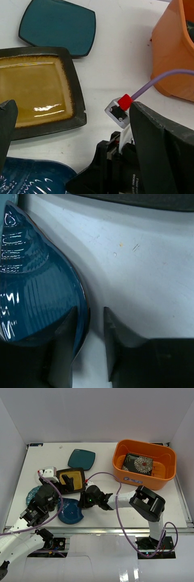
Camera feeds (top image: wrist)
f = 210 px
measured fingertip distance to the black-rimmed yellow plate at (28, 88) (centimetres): 29.9
